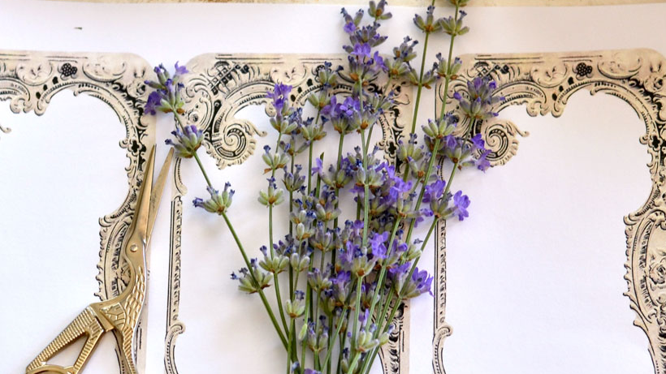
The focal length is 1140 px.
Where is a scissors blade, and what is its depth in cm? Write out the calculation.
Location: (151, 195)
Opposite edges: (140, 237), (170, 148)
Apparent size = √((170 - 140)² + (237 - 148)²) = 94 px
Physical size ≈ 3.5 cm
Depth = focal length · physical size / apparent size = 1140 · 3.5 / 94 = 42.4 cm
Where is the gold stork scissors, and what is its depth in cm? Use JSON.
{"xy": [110, 321], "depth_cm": 41.4}
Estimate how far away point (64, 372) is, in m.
0.41
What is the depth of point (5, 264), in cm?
42.7
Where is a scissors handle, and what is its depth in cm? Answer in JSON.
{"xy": [59, 371], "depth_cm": 41.3}
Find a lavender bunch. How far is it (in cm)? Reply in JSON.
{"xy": [350, 221], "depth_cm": 40.9}
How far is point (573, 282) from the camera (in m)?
0.42
